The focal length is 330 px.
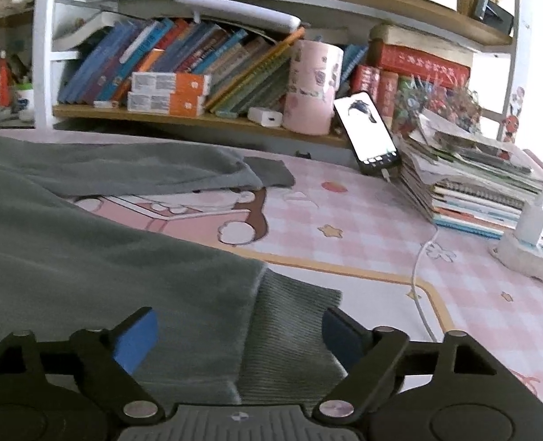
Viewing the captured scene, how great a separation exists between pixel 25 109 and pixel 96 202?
55.6 cm

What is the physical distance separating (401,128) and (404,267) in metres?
0.393

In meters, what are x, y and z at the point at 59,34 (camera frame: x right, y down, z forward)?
(-0.459, -0.428, 0.546)

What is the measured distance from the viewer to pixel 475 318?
0.232 metres

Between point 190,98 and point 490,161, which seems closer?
point 490,161

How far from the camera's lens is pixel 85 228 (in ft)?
0.753

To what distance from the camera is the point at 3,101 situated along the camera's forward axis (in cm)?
56.1

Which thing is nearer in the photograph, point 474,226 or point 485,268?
point 485,268

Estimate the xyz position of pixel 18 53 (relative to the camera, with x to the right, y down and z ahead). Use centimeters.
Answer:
(-79.7, -56.1, 74.7)

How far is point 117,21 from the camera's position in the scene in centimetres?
55.7

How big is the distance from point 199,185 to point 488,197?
1.194ft

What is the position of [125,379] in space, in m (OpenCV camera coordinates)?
(-0.031, 0.034, 0.061)

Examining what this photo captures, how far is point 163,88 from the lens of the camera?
1.819 feet

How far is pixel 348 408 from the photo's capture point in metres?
0.055

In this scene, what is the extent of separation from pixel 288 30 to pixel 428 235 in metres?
0.397

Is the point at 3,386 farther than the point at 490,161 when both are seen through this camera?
No

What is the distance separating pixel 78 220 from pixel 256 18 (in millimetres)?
424

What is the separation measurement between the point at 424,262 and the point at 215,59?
50.8 centimetres

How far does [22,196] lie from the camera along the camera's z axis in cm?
25.4

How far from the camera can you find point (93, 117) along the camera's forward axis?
0.571 m

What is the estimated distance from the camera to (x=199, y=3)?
443 mm

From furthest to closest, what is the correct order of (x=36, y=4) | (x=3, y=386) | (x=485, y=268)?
1. (x=36, y=4)
2. (x=485, y=268)
3. (x=3, y=386)

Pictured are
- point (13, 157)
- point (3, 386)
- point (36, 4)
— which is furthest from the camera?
point (36, 4)
